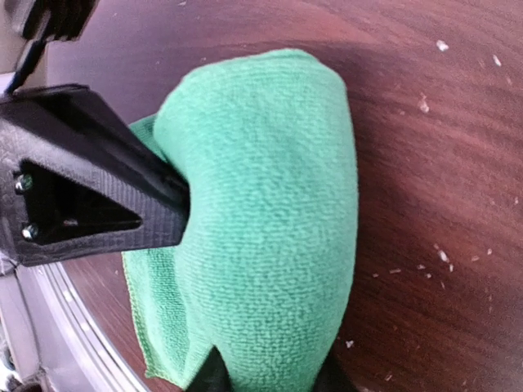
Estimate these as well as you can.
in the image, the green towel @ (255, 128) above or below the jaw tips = above
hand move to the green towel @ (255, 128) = left: 0.4 centimetres, up: 7.4 centimetres, forward: 0.8 centimetres
